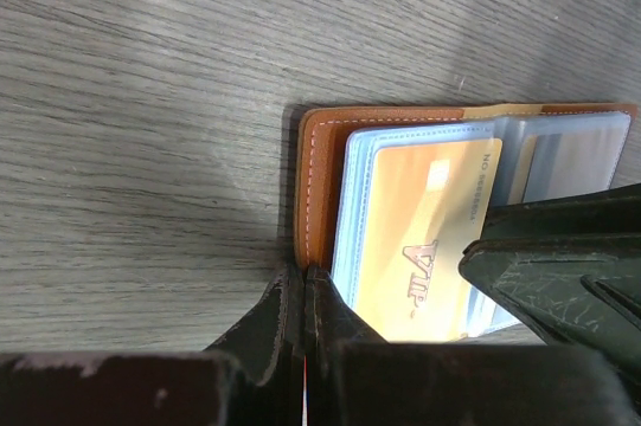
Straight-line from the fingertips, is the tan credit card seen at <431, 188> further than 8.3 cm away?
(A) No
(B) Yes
(A) No

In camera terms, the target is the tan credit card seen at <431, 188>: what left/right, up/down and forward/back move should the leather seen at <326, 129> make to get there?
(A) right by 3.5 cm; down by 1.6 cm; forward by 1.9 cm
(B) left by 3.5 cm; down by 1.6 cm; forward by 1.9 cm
(A) right by 3.5 cm; down by 1.6 cm; forward by 1.9 cm

